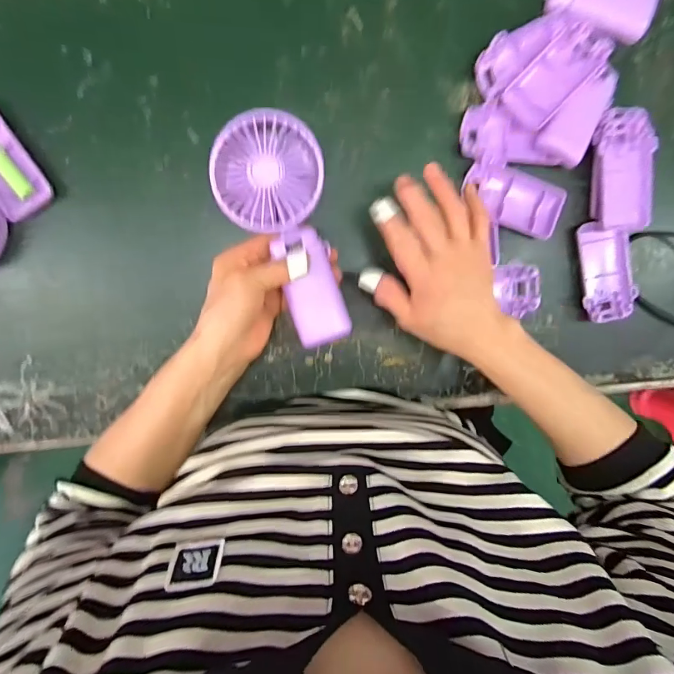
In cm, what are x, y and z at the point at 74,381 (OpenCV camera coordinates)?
(-25.0, 4.3, 40.9)

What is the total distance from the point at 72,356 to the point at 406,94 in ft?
1.287

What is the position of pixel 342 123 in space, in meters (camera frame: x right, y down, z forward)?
(0.005, -0.192, 0.386)

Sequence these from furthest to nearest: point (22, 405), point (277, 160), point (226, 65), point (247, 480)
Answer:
point (22, 405) → point (226, 65) → point (277, 160) → point (247, 480)

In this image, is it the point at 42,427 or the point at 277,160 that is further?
the point at 42,427

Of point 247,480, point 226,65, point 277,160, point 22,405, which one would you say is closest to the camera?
point 247,480

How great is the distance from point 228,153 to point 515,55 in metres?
0.267

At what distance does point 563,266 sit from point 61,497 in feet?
1.620

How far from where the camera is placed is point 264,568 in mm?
232

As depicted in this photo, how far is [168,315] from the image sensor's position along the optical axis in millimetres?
406

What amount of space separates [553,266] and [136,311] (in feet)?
1.335

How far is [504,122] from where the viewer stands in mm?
389

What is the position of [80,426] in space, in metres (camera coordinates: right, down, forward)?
(-0.247, 0.087, 0.415)

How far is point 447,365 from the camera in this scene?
0.424m

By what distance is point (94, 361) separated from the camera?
1.341 feet

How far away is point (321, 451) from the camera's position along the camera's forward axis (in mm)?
300

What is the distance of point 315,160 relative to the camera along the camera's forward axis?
33.2cm

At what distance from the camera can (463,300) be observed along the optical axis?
33.4cm

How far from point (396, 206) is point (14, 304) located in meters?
0.357

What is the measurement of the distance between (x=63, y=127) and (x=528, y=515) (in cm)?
47.3

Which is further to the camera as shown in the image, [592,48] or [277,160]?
[592,48]

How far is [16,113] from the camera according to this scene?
360 mm

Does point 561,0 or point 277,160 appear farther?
point 561,0
